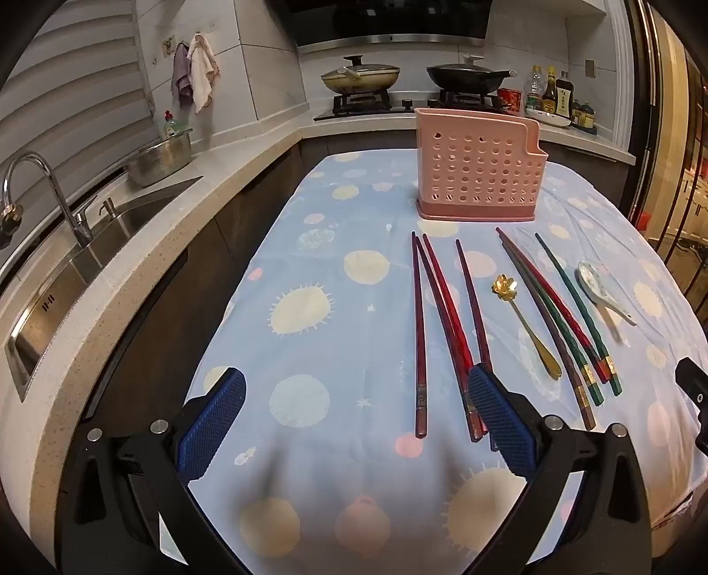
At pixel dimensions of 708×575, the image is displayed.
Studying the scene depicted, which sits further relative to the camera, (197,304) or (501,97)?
(501,97)

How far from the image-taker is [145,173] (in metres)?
0.60

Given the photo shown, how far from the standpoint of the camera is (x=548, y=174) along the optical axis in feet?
1.54

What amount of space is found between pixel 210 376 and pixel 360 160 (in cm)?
51.3

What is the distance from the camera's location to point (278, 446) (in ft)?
0.55

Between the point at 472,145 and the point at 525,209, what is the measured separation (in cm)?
13.4

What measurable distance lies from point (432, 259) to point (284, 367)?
0.19 meters

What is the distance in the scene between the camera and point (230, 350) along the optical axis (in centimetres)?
23.4

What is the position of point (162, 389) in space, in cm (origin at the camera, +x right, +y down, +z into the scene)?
(-28.0, 14.9, 30.3)

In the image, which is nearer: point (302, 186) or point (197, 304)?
point (197, 304)

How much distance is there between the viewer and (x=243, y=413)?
18.7 cm

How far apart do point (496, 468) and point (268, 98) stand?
113.7 centimetres

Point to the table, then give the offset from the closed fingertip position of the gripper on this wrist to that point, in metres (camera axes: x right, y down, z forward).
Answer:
(318, 248), offset (-0.044, -0.083, 0.200)

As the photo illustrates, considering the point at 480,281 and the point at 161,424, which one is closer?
the point at 161,424

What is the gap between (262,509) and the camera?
131 mm

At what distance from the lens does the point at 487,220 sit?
340 mm

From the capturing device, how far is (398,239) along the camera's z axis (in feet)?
1.07

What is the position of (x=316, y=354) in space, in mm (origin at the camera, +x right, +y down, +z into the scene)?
(-33, 57, 224)
